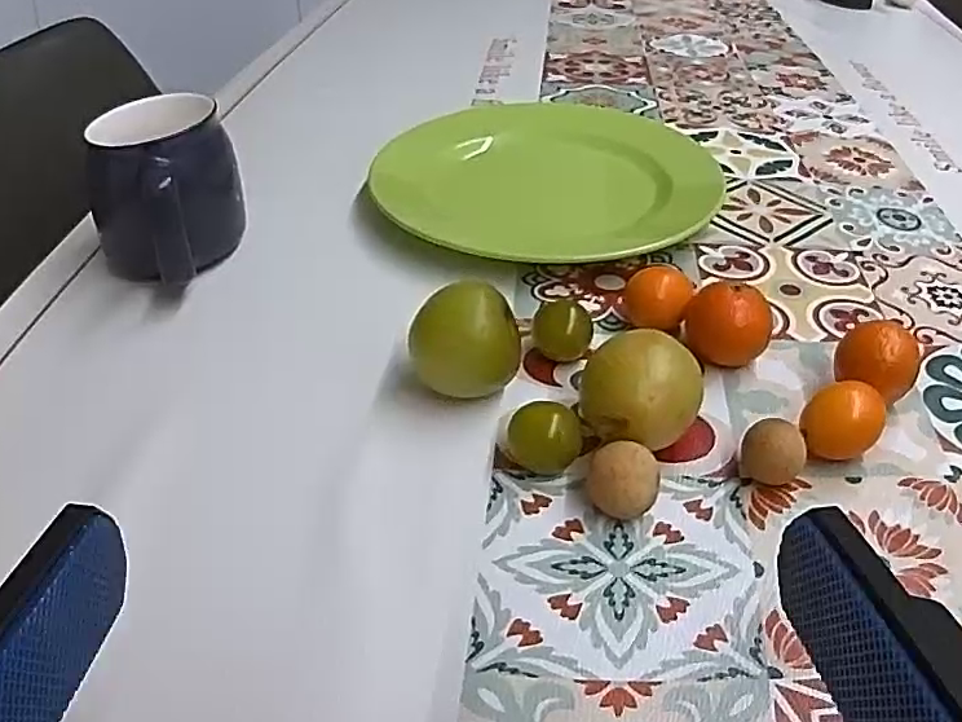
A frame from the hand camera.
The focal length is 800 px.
Q: If this image were split down the middle into two tiles, which tile would lack the dark blue mug, right or left?
A: left
B: right
A: B
Q: Measuring how far the green apple is from the dark blue mug, with the tape's end hooked on the dark blue mug, which way does the tape run across the photo: right or left?
A: left
B: right
A: B
Q: Would a gripper moving from the green apple to the yellow-green pear-like fruit near <641, 386> need to go leftward in the frame?
A: no
B: yes
A: A
Q: To describe the dark blue mug compared to the yellow-green pear-like fruit near <641, 386> in real life, which word is inaccurate, bigger or smaller?
A: bigger
B: smaller
A: B
